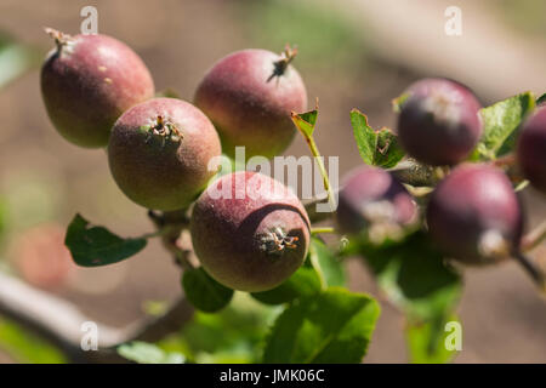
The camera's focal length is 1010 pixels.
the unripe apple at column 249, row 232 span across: 2.9 centimetres.
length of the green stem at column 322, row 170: 1.9 centimetres.
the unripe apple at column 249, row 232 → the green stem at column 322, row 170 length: 2.4 centimetres.
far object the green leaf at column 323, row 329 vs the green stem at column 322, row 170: The green leaf.
